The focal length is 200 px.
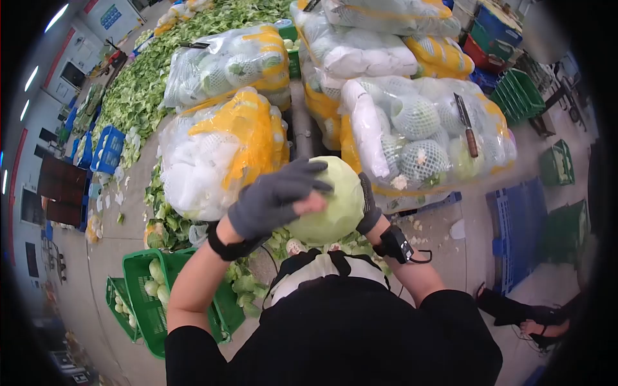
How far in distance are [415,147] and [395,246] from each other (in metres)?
0.37

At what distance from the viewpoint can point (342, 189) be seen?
0.26 meters

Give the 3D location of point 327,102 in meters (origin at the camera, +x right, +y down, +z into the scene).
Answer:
(0.129, -0.445, 0.940)

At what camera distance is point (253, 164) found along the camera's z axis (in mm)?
722

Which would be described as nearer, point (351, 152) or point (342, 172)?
point (342, 172)

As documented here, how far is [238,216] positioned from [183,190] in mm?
667

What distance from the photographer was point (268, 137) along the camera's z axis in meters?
0.79

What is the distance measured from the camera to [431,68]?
0.69m

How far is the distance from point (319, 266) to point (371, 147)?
0.38 m

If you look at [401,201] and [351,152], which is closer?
[351,152]

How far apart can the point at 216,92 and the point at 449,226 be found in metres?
1.84

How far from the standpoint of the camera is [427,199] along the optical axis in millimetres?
970

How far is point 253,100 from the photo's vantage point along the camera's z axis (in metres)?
0.74

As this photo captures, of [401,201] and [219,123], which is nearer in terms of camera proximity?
[219,123]

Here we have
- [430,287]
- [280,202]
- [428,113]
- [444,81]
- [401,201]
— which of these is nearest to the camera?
[280,202]

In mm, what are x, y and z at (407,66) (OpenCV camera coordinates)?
(445, -521, 629)

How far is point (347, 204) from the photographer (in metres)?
0.27

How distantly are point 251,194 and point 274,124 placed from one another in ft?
2.45

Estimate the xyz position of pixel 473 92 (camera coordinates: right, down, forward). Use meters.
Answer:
(0.734, -0.414, 0.529)

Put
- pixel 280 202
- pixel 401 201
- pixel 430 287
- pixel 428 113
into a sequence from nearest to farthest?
pixel 280 202, pixel 430 287, pixel 428 113, pixel 401 201

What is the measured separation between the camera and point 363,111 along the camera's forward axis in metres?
0.61

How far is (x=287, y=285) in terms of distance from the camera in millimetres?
435

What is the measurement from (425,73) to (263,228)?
40.30 inches
